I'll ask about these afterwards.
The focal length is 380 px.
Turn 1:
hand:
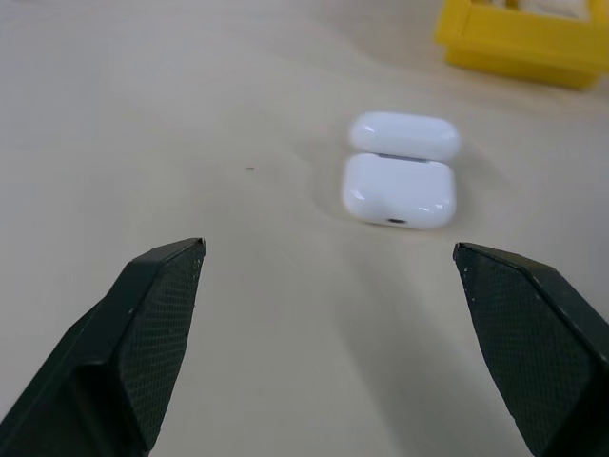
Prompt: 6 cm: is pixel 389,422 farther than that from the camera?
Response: Yes.

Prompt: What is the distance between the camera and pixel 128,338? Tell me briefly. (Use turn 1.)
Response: Looks like 6.0 cm.

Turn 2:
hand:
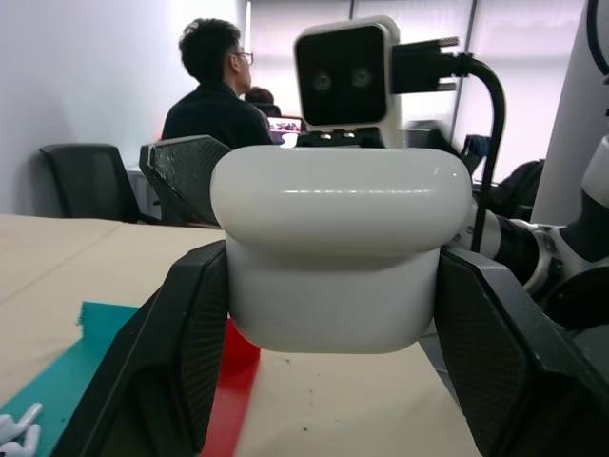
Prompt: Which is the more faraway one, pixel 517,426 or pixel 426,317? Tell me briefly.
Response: Pixel 426,317 is more distant.

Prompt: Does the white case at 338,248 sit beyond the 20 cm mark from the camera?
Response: No.

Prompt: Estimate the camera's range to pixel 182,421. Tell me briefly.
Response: The depth is 6.4 cm.

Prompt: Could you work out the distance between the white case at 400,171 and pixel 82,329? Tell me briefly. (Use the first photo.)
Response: Best guess: 13.5 cm.

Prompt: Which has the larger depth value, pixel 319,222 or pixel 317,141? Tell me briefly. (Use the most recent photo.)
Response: Pixel 317,141 is further.

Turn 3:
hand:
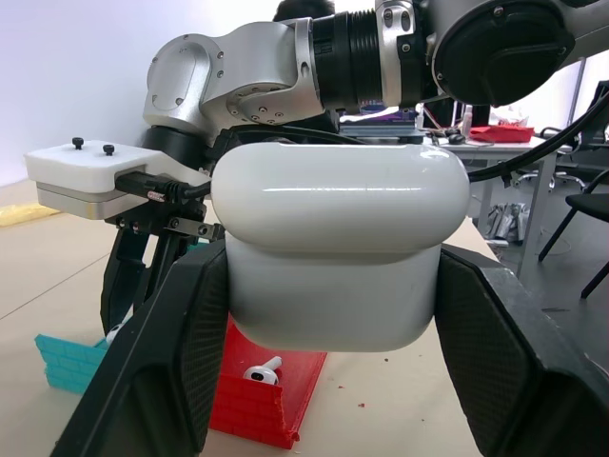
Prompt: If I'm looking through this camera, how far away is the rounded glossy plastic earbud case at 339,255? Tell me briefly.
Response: Approximately 8.2 cm.

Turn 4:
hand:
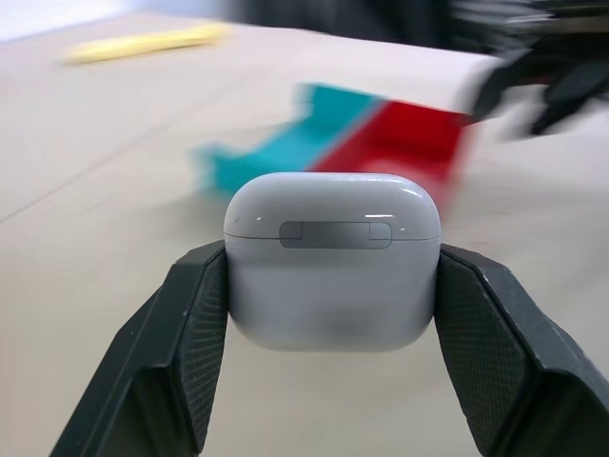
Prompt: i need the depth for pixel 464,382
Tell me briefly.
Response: Approximately 7.5 cm.

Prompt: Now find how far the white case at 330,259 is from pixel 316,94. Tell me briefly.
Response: roughly 29.7 cm

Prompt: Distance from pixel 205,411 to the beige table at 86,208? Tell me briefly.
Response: Straight line: 23.2 cm.

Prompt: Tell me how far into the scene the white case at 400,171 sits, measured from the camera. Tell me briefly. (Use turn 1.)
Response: Roughly 16.3 cm.

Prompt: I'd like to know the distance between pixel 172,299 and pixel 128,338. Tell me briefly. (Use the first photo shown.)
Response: Around 1.8 cm.

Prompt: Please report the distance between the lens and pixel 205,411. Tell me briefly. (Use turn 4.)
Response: Somewhere near 7.0 cm.

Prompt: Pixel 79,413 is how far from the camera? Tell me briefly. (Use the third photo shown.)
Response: It's 5.5 cm away.

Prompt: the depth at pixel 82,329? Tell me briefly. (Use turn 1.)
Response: Estimated at 6.2 cm.

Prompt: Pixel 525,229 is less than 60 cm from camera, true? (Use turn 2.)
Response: Yes.

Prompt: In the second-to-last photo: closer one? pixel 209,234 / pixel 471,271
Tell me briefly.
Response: Pretty sure it's pixel 471,271.

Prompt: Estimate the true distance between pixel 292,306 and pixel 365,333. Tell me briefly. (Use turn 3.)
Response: I'd say 1.8 cm.

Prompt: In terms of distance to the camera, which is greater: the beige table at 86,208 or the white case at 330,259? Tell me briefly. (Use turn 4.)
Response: The beige table is more distant.

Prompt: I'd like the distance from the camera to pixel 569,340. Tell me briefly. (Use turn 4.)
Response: Somewhere near 6.1 cm.

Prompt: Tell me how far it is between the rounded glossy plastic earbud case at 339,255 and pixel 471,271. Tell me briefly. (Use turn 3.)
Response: That's roughly 2.7 cm.

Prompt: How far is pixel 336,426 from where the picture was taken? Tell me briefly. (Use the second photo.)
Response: Approximately 25.5 cm.

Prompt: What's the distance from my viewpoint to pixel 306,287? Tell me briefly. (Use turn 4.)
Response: Pixel 306,287 sits about 8.6 cm away.

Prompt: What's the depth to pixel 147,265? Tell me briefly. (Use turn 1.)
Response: About 7.4 cm from the camera.

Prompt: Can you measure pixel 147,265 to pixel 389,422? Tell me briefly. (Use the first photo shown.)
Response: Just about 8.4 cm.

